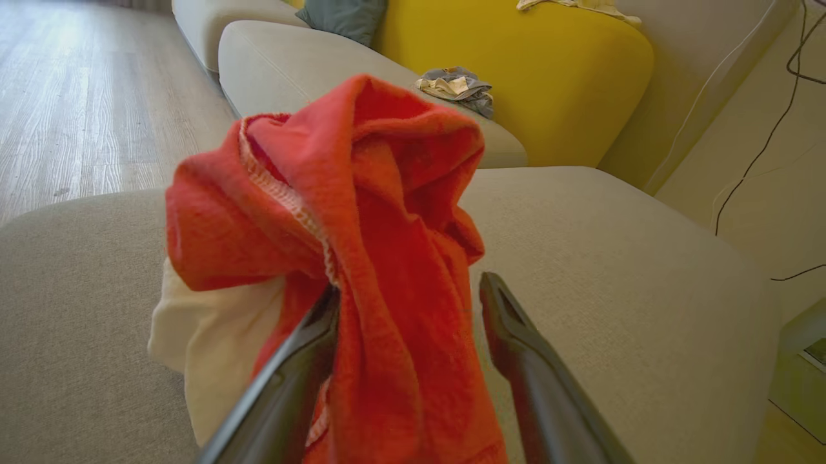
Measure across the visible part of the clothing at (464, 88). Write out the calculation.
True size ≈ 18.9 cm
Opposite edges: (426, 73), (492, 99)
Apparent size = √((492 - 426)² + (99 - 73)²) = 71 px
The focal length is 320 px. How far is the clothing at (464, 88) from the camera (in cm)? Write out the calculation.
Depth = focal length × true size / apparent size = 320 × 18.9 / 71 = 85.2 cm
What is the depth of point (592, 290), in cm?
34.8
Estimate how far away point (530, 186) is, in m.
0.55
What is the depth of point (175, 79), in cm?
141.5
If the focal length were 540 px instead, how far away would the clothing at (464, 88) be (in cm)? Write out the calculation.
Depth = focal length × true size / apparent size = 540 × 18.9 / 71 = 143.7 cm
